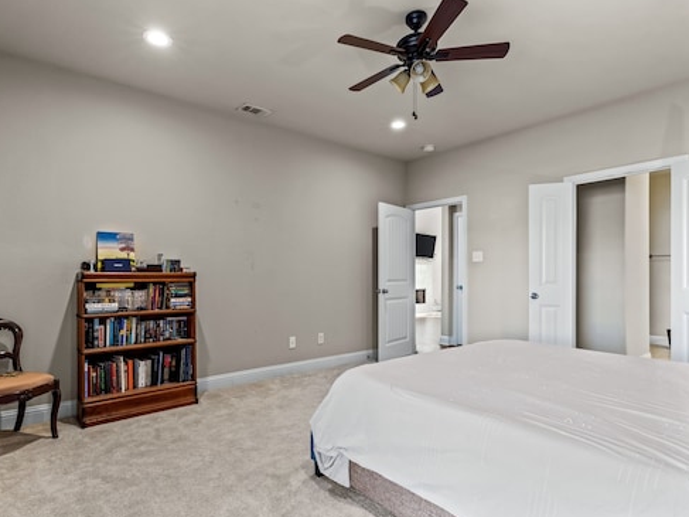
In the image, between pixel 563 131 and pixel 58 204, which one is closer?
pixel 58 204

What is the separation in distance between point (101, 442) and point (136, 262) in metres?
1.43

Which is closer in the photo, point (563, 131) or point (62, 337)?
point (62, 337)

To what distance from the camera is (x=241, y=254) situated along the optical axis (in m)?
4.13

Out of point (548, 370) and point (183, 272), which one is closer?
point (548, 370)

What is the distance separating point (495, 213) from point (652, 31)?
2.21 meters

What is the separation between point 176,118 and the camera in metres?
3.74

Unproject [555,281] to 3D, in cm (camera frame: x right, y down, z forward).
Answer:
(207, 23, 423)

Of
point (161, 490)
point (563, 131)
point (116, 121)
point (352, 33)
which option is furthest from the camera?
point (563, 131)

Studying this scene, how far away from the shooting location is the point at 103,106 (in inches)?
131

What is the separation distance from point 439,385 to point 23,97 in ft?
11.3

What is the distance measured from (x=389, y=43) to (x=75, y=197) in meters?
2.61

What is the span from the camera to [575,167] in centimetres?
420

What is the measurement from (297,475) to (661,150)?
3.85 m

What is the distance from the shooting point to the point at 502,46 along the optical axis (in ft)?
7.74

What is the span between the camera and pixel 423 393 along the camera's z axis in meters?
1.79

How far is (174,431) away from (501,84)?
3661 mm

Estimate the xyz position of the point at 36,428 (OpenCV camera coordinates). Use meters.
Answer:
(-2.20, 1.21, 2.81)

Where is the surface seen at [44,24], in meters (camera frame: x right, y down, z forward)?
(-1.89, -1.47, 2.58)

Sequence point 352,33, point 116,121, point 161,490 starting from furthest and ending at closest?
point 116,121
point 352,33
point 161,490

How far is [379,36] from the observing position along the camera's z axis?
2796 mm

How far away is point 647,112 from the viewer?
12.3 ft

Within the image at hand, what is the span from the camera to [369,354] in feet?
17.2
